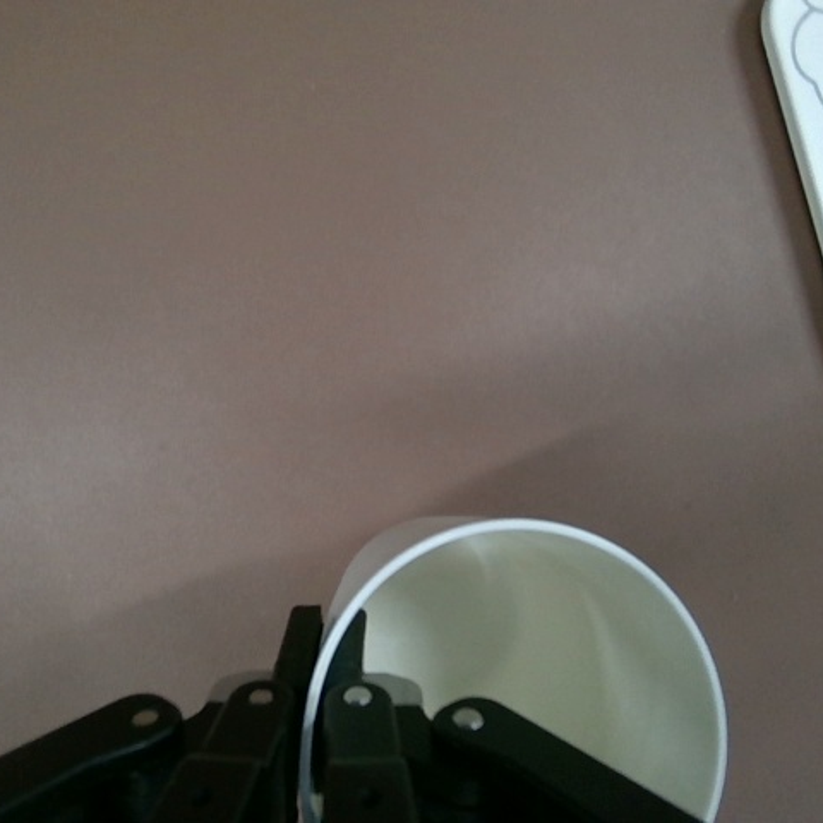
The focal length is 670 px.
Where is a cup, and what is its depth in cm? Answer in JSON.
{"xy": [535, 616], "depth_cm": 19.1}
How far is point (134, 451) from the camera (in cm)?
29.2
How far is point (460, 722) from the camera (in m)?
0.109
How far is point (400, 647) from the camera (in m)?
0.206
